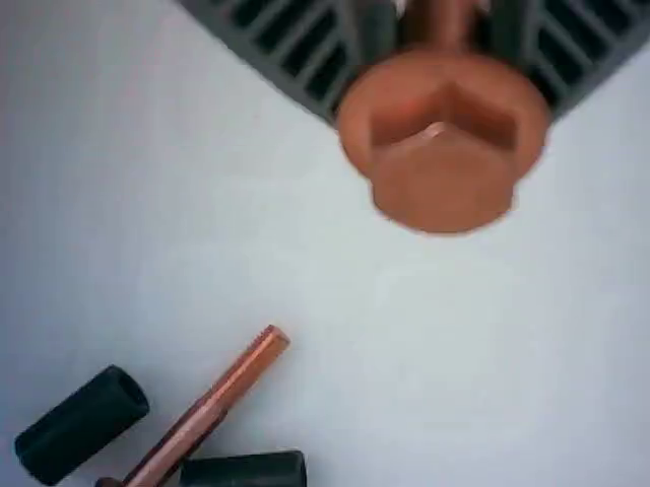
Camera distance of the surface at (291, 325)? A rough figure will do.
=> 0.29 meters
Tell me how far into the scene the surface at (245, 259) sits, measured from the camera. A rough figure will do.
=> 0.29 meters
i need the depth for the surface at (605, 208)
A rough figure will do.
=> 0.29 meters
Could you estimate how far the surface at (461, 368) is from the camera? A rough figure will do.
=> 0.29 meters
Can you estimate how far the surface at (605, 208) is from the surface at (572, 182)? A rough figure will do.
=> 0.03 meters
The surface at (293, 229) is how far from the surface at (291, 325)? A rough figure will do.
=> 0.06 meters
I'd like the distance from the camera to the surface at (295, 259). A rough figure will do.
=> 0.29 meters
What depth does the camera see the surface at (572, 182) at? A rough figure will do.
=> 0.29 meters
